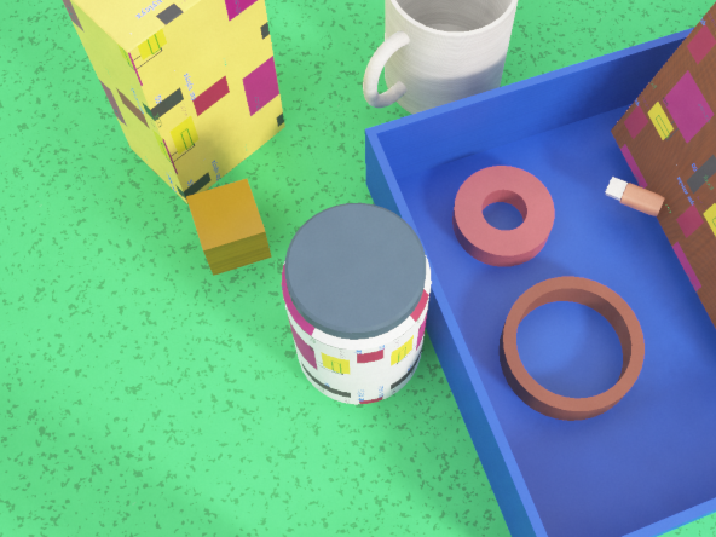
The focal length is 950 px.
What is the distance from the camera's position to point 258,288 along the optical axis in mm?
662

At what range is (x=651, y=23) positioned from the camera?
2.446 ft

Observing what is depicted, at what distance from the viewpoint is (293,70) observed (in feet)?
2.401

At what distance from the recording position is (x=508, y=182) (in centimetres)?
66.7

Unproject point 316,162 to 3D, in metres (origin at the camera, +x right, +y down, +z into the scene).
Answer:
(-0.030, -0.077, 0.700)

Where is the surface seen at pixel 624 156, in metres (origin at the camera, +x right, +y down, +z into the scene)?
(0.192, -0.081, 0.674)

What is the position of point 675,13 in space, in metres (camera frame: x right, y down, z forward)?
(0.254, -0.204, 0.749)

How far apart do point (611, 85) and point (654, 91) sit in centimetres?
4.7

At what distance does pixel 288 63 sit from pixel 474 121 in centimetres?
16.6

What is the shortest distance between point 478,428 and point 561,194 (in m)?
0.198

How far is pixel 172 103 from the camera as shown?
586 mm

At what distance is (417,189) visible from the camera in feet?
2.254

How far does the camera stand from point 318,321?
505 millimetres

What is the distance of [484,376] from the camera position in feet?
2.070

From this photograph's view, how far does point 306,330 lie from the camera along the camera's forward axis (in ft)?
1.713

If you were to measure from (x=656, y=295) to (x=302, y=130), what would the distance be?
0.927ft
